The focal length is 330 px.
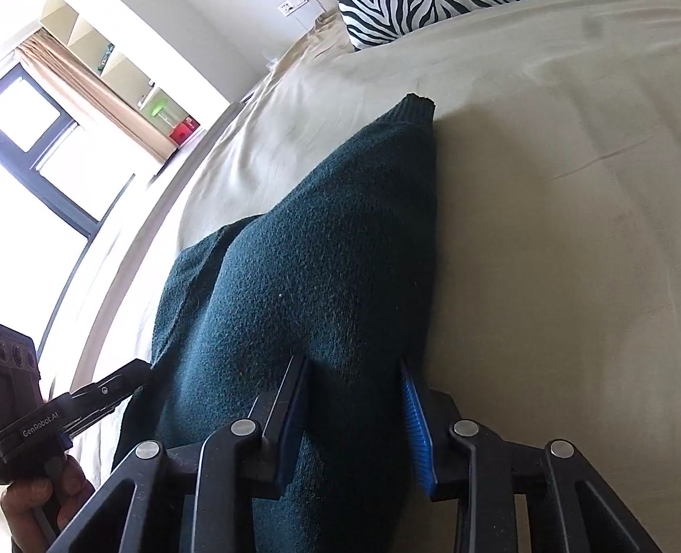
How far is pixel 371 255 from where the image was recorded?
127 mm

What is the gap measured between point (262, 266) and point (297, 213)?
0.030 m

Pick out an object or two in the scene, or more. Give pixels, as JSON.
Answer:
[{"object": "window", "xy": [9, 181]}]

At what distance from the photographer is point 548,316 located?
110 millimetres

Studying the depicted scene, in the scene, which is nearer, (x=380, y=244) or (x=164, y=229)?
(x=380, y=244)

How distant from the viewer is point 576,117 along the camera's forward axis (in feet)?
0.473

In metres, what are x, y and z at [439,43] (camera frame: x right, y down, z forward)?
(0.123, -0.301, 0.326)

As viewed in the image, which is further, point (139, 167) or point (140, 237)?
point (139, 167)

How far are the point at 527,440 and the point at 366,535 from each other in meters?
0.065

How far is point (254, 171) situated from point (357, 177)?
282 mm

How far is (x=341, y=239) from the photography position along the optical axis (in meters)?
0.131

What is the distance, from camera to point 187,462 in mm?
65

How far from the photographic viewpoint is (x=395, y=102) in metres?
0.279

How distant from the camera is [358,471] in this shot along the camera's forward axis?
0.092 m

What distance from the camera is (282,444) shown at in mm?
74

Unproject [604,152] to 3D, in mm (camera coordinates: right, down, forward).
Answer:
(141, -68, 123)

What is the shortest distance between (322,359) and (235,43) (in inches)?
87.72
